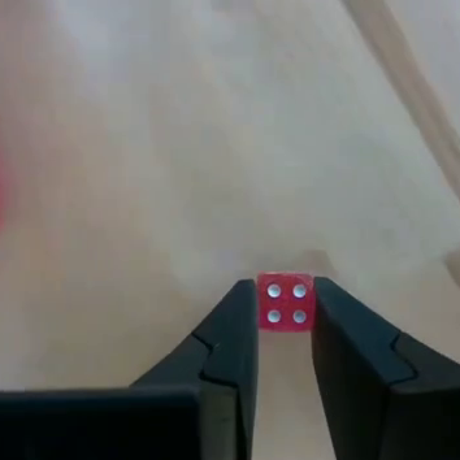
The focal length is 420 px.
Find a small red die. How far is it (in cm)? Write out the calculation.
Pixel: (286, 296)
Opposite edges: (286, 273), (286, 332)
Span in pixels = 332 - 273 = 59 px
True span ≈ 1.5 cm
Depth = focal length × true span / span in pixels = 420 × 1.5 / 59 = 10.7 cm
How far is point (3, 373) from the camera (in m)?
0.13
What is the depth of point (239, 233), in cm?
12.9
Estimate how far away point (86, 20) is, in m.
0.14
